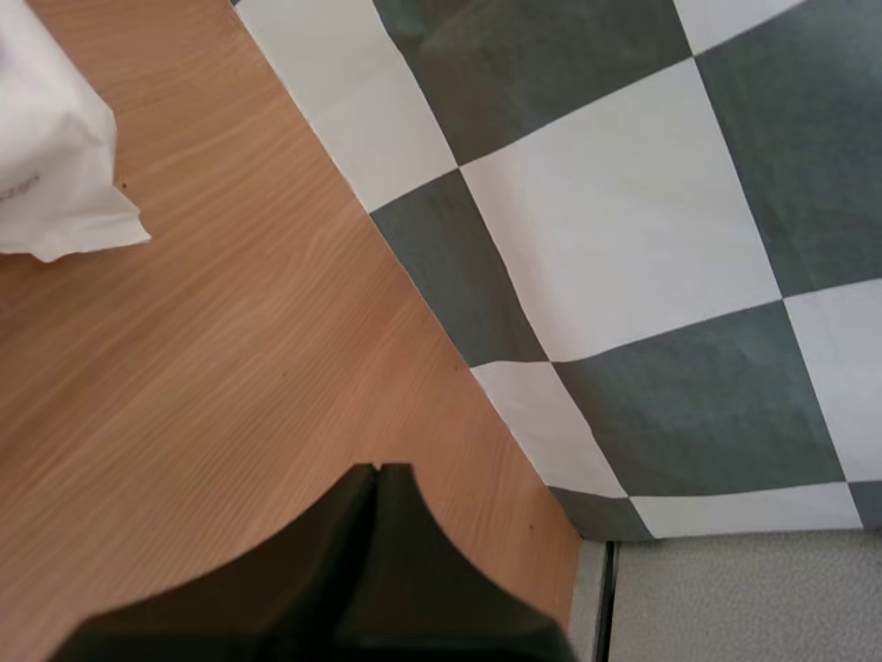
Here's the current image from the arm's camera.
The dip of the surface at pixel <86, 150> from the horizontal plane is 42°.
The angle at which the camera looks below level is 34°.
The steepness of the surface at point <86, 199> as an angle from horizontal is 64°.
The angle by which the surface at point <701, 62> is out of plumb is 4°.
